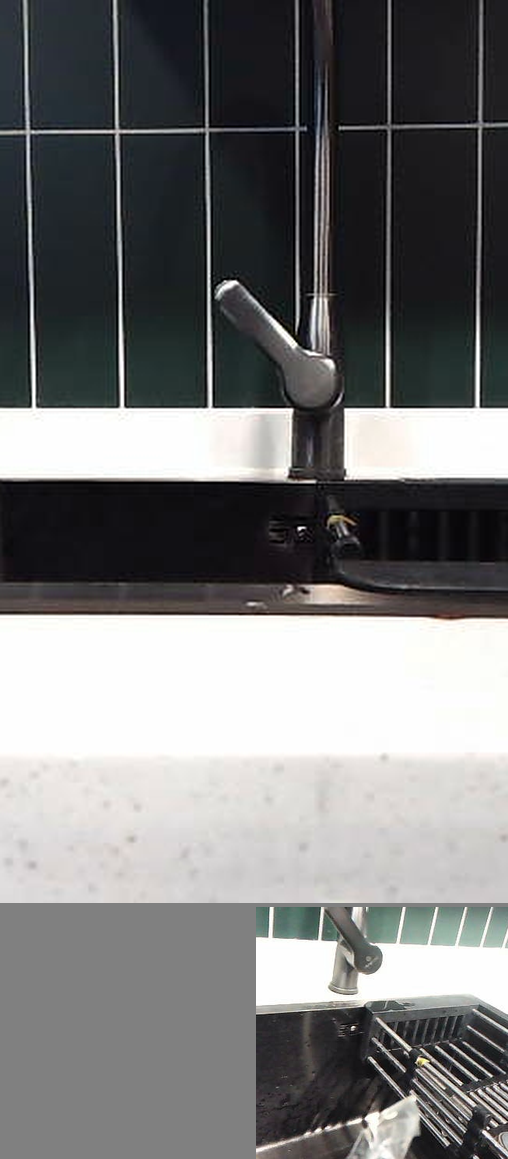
Question: For this image, is the ribbed black rack at <492, 1082> less than 25 centimetres away from the camera?
A: Yes
B: No
Answer: B

Question: farther from camera: the spot at pixel <501, 964> or the spot at pixel <374, 1017>?
A: the spot at pixel <501, 964>
B: the spot at pixel <374, 1017>
Answer: A

Question: Find the distance between the spot at pixel <506, 1136> and the camera.
A: 38.3 centimetres
B: 75.3 centimetres
Answer: A

Question: Where along the depth axis is the spot at pixel <289, 1101>, counting from the camera?
A: 92.4 centimetres
B: 50.5 centimetres
Answer: B

Question: Not the pixel distance, the real one: how far is the ribbed black rack at <492, 1082> from the spot at pixel <501, 964>?
A: 81.9 centimetres
B: 57.5 centimetres
C: 28.3 centimetres
D: 40.4 centimetres
Answer: D

Question: The spot at pixel <470, 993> further away than the spot at pixel <291, 1048>?
A: Yes
B: No
Answer: A

Question: Has the spot at pixel <283, 1110> got more than 100 centimetres of space between it and the camera?
A: No
B: Yes
Answer: A

Question: Measure how far the spot at pixel <291, 1048> and the spot at pixel <506, 1136> are from each other.
A: 48.8 centimetres
B: 146.0 centimetres
C: 28.2 centimetres
D: 84.4 centimetres
Answer: C

